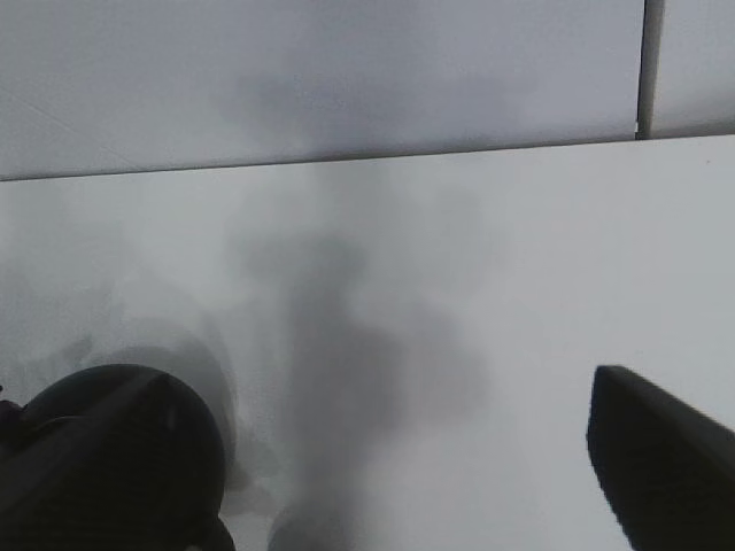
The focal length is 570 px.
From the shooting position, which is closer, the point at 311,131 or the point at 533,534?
the point at 533,534

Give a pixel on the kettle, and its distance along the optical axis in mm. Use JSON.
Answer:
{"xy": [115, 459], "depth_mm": 96}

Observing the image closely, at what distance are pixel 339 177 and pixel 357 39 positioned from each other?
0.437ft

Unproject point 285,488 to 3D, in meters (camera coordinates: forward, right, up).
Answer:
(0.418, -0.060, -0.168)

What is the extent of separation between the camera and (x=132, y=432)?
101 millimetres

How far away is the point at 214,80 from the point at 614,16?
0.297 meters

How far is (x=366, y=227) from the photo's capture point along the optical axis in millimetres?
483

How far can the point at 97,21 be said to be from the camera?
16.34 inches

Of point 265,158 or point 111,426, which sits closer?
point 111,426

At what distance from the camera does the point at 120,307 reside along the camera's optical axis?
0.543m

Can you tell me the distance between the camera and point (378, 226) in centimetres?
47.9

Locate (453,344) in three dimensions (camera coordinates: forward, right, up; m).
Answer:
(0.418, 0.062, -0.065)

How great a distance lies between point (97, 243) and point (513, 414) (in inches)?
17.33

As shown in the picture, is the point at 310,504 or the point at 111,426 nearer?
the point at 111,426

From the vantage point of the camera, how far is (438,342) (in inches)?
16.65

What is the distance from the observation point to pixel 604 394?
0.112 m

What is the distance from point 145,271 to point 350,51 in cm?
28.9

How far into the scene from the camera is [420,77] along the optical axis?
0.441 m
